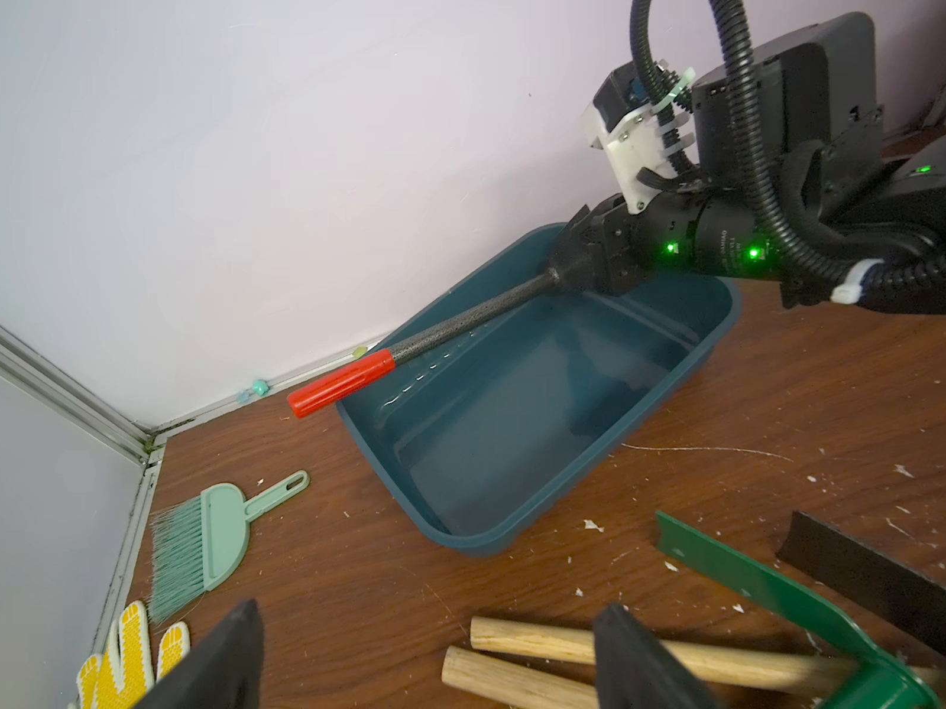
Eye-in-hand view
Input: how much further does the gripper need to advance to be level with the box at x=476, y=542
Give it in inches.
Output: 5.6 inches in the pointing direction.
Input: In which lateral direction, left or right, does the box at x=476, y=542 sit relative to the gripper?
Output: Right, judging by the image.
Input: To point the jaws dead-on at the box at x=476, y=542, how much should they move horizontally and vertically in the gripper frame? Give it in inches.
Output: Move 1.5 inches right and 5.2 inches down.
